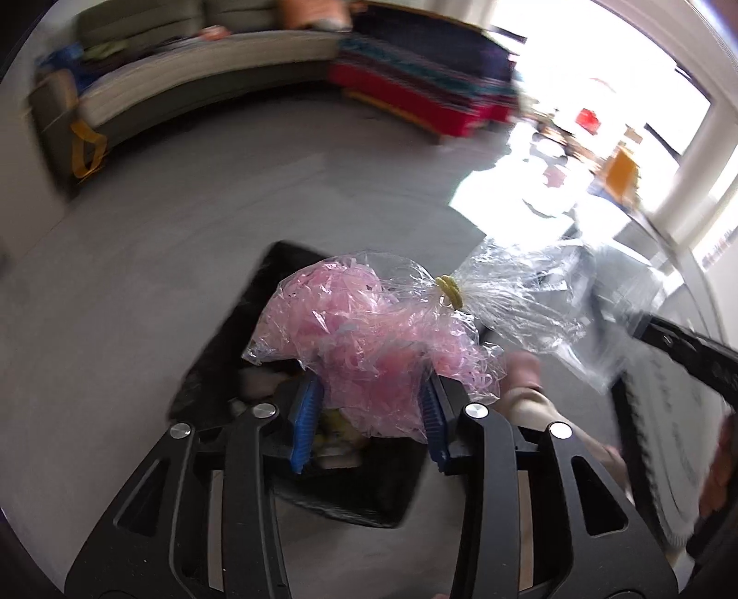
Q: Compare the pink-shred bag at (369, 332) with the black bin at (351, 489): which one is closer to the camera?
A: the pink-shred bag
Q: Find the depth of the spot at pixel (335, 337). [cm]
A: approx. 9.8 centimetres
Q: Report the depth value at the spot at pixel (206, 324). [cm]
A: approx. 56.1 centimetres
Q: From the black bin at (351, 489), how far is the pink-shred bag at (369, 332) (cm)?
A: approx. 38.0 centimetres
